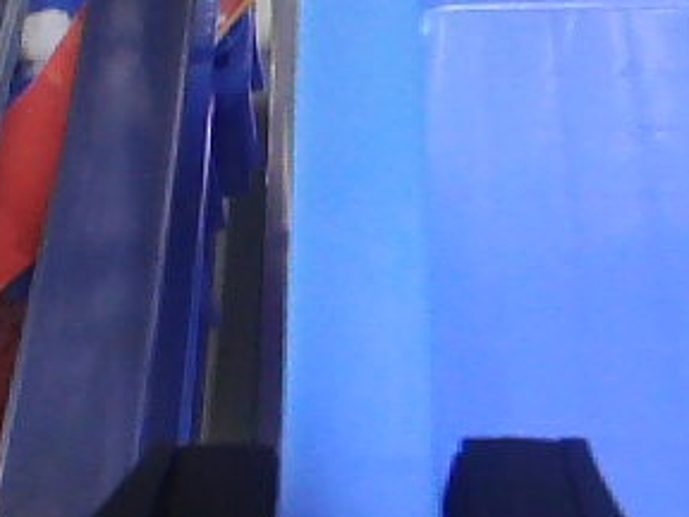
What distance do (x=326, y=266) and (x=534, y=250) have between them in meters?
0.18

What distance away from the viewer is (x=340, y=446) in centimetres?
11.5

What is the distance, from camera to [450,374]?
0.30 m

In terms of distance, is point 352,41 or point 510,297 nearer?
point 352,41

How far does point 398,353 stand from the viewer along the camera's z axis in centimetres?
12.5

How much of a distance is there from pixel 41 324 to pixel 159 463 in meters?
0.23

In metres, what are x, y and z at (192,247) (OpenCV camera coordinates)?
(-0.047, -0.003, 0.367)

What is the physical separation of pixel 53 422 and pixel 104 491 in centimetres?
2.6

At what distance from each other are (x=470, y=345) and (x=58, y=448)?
107mm

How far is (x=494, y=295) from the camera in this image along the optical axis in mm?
303

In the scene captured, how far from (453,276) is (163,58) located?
131 millimetres

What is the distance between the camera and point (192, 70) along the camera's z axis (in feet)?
1.25

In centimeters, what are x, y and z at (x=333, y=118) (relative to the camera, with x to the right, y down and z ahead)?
(-0.1, -1.7, 13.9)

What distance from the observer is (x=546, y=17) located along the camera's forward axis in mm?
334

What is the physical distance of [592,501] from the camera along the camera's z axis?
101mm

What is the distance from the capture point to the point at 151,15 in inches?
15.44

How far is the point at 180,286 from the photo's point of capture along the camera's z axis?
13.71 inches

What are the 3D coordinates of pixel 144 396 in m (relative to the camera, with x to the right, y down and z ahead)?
(-0.052, 0.036, 0.312)

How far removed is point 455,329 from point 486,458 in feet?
0.66
